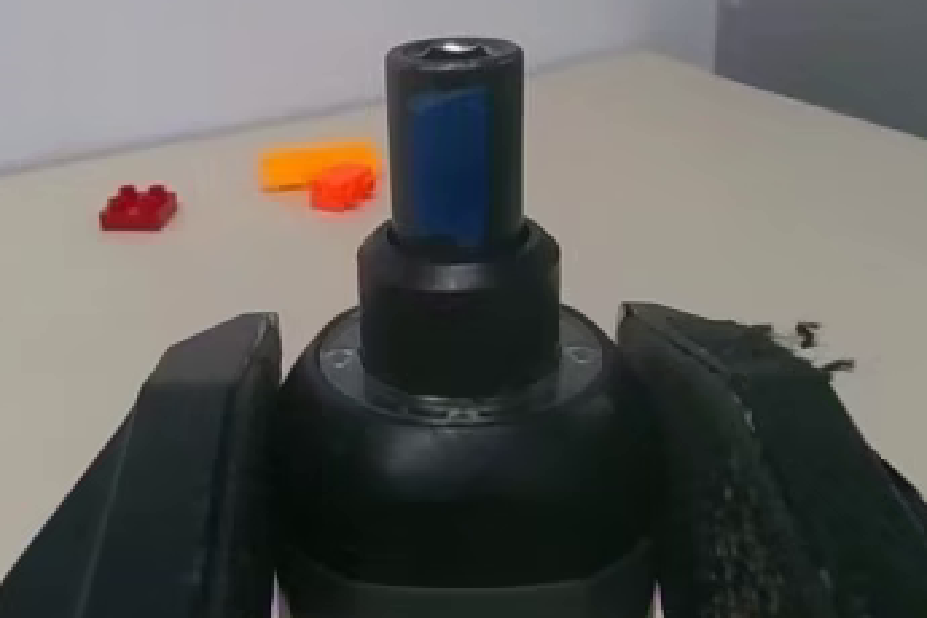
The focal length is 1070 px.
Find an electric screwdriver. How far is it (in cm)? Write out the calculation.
Position in the image: (458, 487)
Edge pixels: (283, 463), (651, 463)
Size in the image = 651 - 283 = 368 px
Actual size ≈ 2.9 cm
Depth = focal length · actual size / size in the image = 1070 · 2.9 / 368 = 8.4 cm
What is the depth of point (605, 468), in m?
0.082
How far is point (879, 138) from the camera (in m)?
0.587
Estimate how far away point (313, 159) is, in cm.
57.1
